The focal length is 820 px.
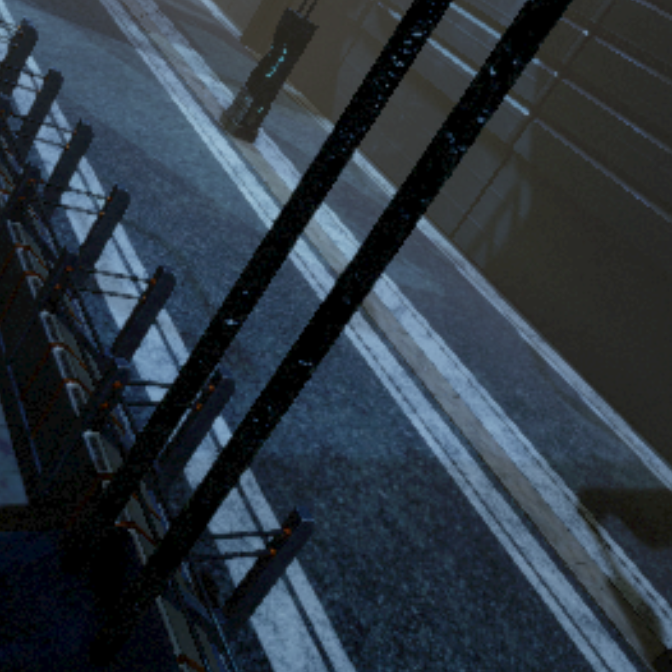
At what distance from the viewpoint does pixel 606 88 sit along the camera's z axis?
47.8 feet

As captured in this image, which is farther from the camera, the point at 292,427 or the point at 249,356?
the point at 249,356

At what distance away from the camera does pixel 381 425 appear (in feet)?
30.6

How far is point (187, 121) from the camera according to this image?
13857 mm

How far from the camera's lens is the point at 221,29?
2175 centimetres

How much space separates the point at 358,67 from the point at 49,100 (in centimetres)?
1214

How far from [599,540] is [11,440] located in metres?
6.94

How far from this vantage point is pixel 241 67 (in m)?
19.4

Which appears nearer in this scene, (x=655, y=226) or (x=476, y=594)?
(x=476, y=594)

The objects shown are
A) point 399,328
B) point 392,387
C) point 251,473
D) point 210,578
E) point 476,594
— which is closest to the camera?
point 210,578

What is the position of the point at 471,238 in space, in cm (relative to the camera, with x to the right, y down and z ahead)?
(277, -208, 1670)

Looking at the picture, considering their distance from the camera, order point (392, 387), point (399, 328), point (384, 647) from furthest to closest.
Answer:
1. point (399, 328)
2. point (392, 387)
3. point (384, 647)

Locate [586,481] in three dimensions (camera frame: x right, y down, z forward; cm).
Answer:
(327, 180, 1126)

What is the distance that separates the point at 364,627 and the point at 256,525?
111 centimetres

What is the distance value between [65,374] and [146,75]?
34.2ft

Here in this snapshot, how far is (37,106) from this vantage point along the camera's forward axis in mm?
8726

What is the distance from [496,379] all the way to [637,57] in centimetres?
682

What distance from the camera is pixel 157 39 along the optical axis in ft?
55.8

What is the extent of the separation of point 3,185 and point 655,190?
1079 cm

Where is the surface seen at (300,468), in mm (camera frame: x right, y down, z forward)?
(-335, 1151, 7832)

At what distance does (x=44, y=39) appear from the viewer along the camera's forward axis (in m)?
13.1

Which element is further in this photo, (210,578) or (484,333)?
(484,333)

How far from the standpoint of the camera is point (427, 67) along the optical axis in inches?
696
